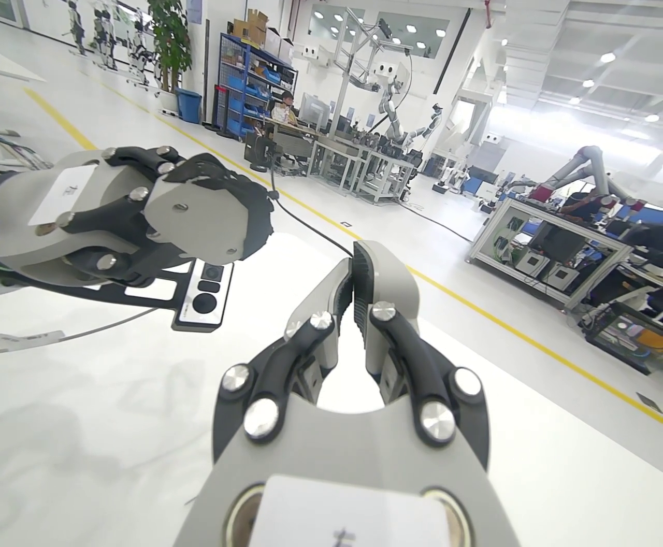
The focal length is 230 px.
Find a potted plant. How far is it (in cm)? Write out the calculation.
Location: (169, 16)
Edges: (157, 56), (190, 52)
Span in the image = sqrt((190 - 157)^2 + (56 - 52)^2) = 33 px
True span: about 54.3 cm
Distance from the camera = focal length * true span / span in the image = 230 * 54.3 / 33 = 378.5 cm
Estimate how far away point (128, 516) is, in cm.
19.1
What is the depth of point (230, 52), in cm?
386.2
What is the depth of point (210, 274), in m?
0.21
